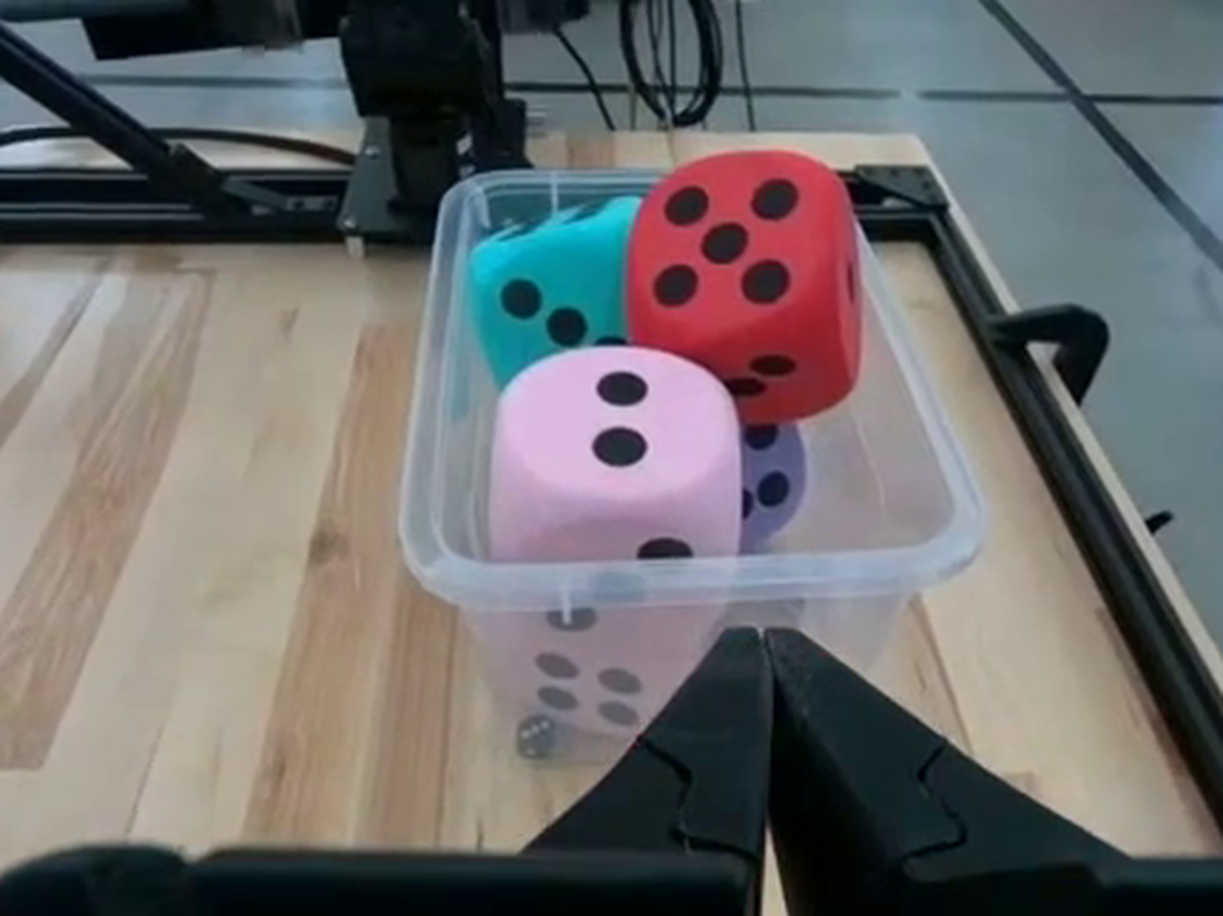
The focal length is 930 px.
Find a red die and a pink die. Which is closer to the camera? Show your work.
Red die: at (740, 285), depth ≈ 32.0 cm
Pink die: at (612, 445), depth ≈ 29.0 cm
Depths: 29.0 < 32.0
Closer: pink die
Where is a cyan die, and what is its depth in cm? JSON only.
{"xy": [550, 260], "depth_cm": 37.6}
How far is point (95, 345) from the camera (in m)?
0.565
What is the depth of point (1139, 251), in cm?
236.3
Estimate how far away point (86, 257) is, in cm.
62.8
